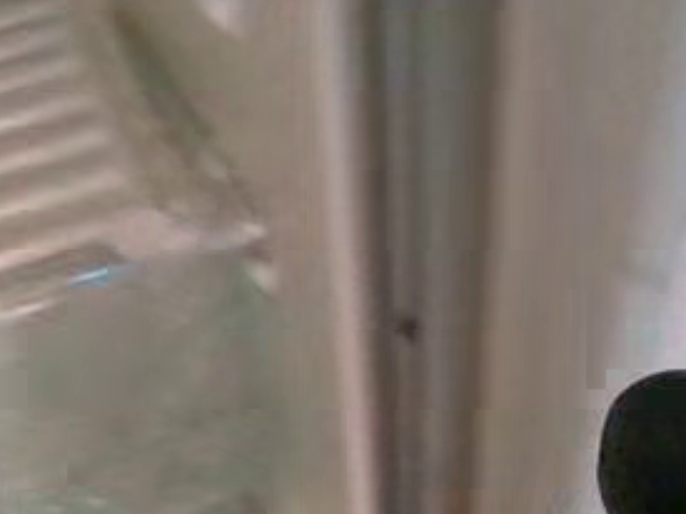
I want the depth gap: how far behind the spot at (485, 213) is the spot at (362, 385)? Around 5.9 centimeters
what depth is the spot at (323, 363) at Around 39.9 centimeters
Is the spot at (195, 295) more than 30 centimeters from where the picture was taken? Yep
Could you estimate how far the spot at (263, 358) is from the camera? Around 50.8 centimeters
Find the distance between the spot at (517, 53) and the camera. Around 26.9 centimeters
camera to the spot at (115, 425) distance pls Around 51.0 centimeters
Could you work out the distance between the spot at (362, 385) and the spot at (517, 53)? Around 15.1 centimeters
